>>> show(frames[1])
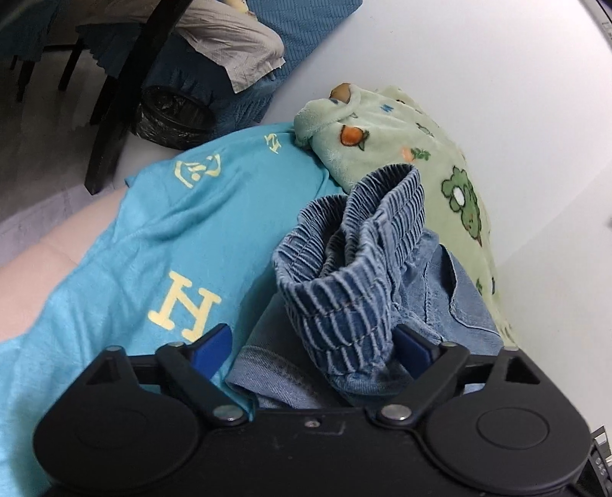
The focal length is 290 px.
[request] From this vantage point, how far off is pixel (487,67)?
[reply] About 75.6 cm
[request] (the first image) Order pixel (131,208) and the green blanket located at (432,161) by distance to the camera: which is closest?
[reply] Pixel (131,208)
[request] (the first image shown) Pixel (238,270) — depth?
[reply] About 22.1 cm
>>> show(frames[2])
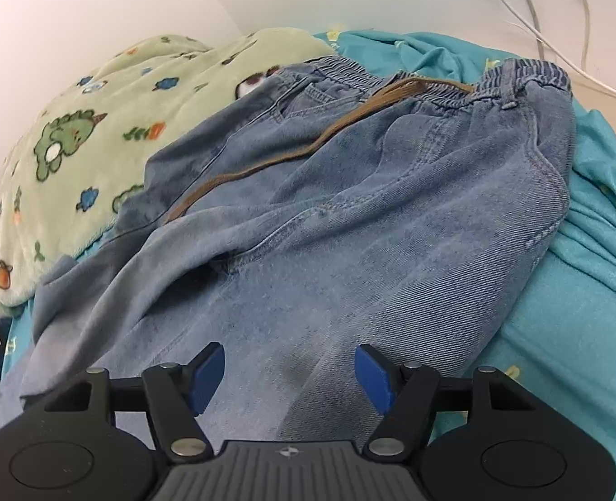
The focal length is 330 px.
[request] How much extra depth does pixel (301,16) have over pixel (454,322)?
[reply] About 59.0 cm
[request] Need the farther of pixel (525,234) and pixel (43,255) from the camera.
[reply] Pixel (43,255)
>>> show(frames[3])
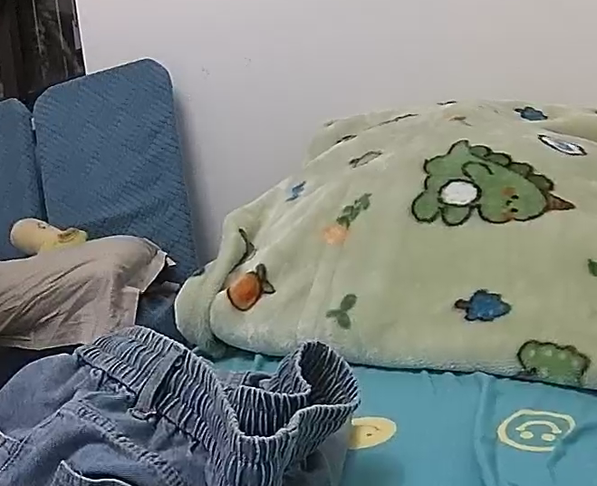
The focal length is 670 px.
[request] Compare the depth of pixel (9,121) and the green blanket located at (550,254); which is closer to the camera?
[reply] The green blanket located at (550,254)
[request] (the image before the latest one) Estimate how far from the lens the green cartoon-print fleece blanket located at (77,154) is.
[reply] About 51.8 cm
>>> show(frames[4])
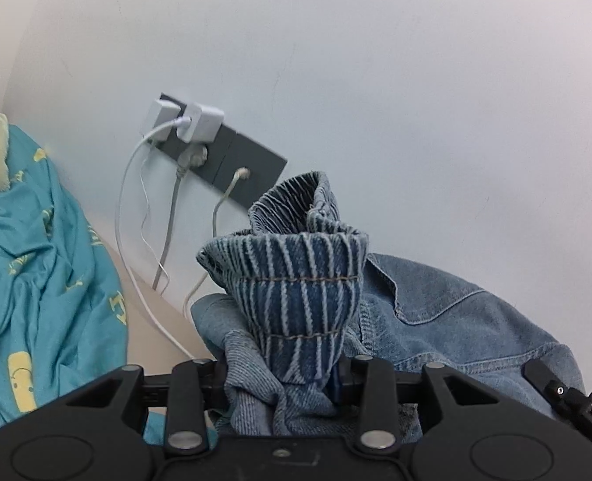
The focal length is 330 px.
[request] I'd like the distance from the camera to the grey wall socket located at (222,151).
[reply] About 41.3 cm
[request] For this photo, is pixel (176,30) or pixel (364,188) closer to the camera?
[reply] Pixel (364,188)
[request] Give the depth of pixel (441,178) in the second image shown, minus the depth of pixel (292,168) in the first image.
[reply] -22.6 cm
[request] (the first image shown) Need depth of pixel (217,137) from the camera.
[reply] About 69.2 cm
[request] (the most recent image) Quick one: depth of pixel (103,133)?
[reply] About 50.5 cm
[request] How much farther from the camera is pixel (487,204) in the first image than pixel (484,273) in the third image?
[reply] 32.0 cm
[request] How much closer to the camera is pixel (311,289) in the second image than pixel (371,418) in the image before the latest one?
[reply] 38.3 cm
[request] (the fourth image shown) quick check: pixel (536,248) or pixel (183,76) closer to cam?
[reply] Pixel (536,248)
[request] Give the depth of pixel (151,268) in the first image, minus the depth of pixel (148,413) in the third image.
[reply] -27.5 cm
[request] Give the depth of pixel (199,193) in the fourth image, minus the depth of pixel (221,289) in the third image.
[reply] -41.3 cm
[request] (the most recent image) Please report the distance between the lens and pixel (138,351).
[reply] About 32.9 cm
